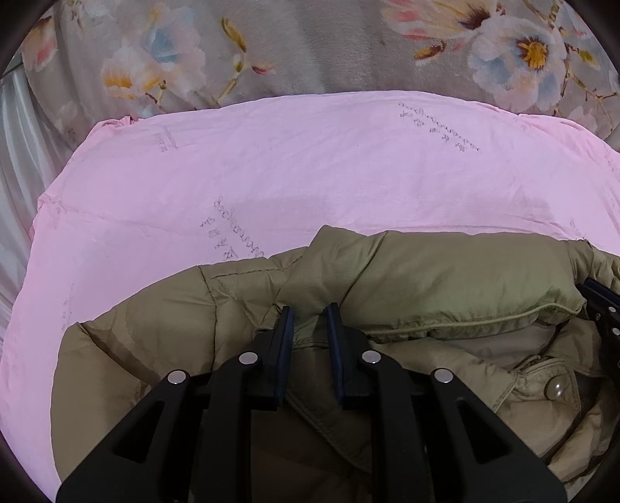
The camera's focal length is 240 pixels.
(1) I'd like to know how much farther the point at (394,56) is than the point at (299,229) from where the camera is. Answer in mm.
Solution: It's 67 mm farther away.
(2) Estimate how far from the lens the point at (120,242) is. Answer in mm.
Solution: Estimated at 184 mm.
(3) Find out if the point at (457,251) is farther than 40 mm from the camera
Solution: yes
